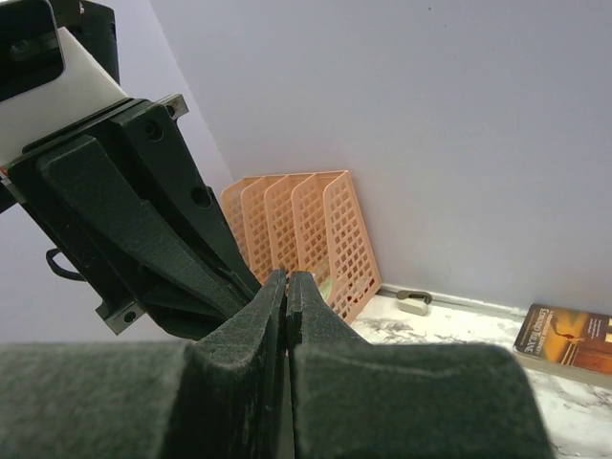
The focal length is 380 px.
- distance from camera to the spot at x=99, y=23?
- About 0.198 m from the camera.
- Depth-wise, which is further back, the spot at x=404, y=17 or the spot at x=188, y=294?
- The more distant is the spot at x=404, y=17.
- I'd like to know the distance between the spot at x=360, y=287 and the spot at x=404, y=17.
- Straight line: 0.489 m.
- what's the real distance the spot at x=362, y=351 to the spot at x=249, y=217
- My estimate is 0.833 m.
- Can you measure the spot at x=188, y=294 to the spot at x=99, y=23?
- About 0.152 m apart.
- How far into the scene is the spot at x=316, y=246, counting from the camera?
- About 0.790 m.
- Distance of the spot at x=249, y=217 from the lens?
- About 0.855 m.
- closest to cam between the spot at x=360, y=287 and the spot at x=362, y=351?
- The spot at x=362, y=351 sits closer.
